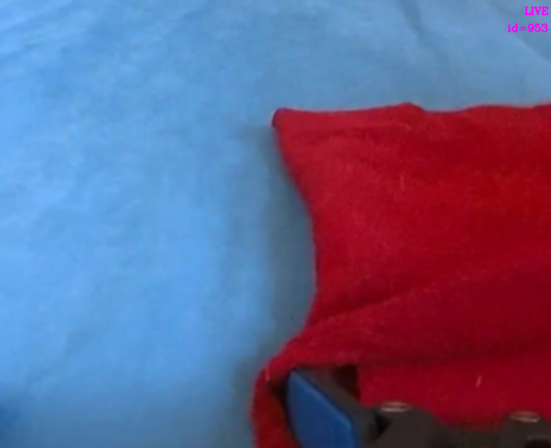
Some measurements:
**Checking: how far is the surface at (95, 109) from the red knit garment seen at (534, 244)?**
The distance is about 19.7 cm.

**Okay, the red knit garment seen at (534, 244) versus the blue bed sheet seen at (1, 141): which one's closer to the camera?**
That would be the red knit garment.

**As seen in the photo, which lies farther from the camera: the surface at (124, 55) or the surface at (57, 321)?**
The surface at (124, 55) is deeper.

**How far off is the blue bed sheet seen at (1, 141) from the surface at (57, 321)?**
roughly 11.5 cm

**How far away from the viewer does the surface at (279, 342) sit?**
That's 16.3 cm.

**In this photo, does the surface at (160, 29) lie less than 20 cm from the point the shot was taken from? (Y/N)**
N

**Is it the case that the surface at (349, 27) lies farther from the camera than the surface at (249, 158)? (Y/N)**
Y

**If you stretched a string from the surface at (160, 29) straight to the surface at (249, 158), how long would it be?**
Somewhere around 16.9 cm.

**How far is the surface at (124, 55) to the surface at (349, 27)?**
Straight line: 16.4 cm.

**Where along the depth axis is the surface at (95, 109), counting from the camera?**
Somewhere near 26.6 cm.

